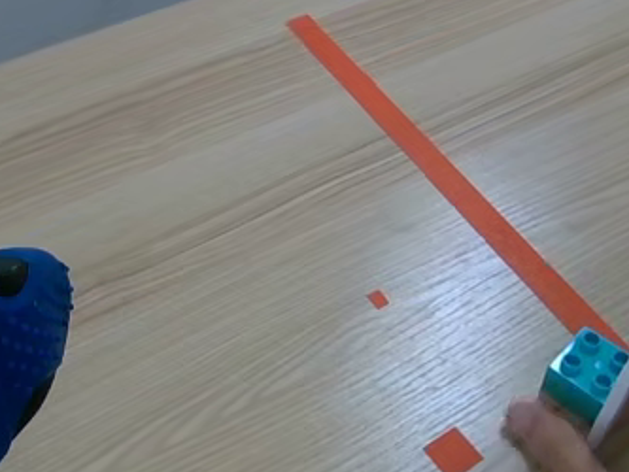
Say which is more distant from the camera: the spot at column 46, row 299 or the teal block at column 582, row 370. The teal block at column 582, row 370
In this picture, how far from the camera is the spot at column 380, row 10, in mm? About 551 millimeters
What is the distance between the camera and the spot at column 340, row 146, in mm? About 464 millimeters
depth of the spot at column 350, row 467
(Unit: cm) About 33.6 centimeters
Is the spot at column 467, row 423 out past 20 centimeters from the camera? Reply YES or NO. YES
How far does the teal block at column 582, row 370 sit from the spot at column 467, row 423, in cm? About 5.9 centimeters
